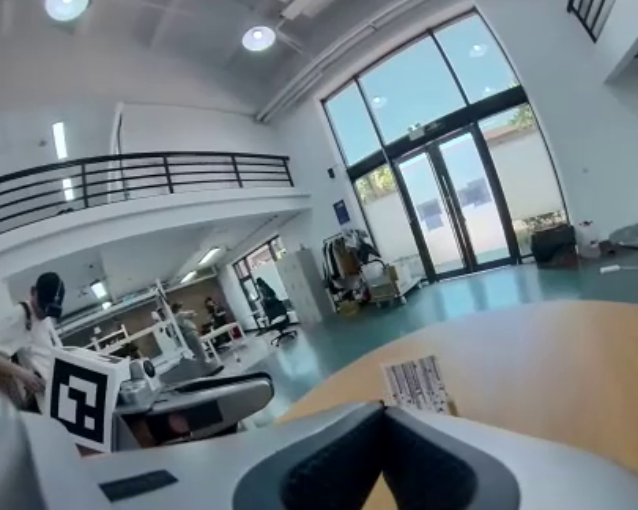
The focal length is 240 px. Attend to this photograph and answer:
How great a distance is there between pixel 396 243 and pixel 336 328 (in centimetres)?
192.8

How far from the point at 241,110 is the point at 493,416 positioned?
19.748 ft

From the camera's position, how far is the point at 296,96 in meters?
4.64

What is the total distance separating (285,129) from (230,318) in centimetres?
539.8

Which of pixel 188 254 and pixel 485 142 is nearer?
pixel 485 142

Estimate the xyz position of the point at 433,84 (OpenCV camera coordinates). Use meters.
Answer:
(1.699, -2.922, 3.258)

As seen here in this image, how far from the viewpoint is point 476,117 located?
2.92 meters

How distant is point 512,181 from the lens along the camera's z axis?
2771 mm

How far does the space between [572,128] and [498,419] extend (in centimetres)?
395.0

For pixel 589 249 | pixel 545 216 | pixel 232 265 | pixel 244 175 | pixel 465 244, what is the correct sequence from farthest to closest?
pixel 232 265 > pixel 244 175 > pixel 465 244 > pixel 545 216 > pixel 589 249

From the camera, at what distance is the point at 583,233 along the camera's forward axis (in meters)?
1.86

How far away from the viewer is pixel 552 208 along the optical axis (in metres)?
2.42

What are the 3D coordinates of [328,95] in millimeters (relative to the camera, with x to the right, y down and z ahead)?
(48, -3322, 4629)

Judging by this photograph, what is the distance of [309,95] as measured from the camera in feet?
15.37

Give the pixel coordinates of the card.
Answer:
[421, 386]

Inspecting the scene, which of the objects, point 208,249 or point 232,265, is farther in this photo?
point 232,265

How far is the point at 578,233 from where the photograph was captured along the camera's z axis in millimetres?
1919

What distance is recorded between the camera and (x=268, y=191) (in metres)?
4.50
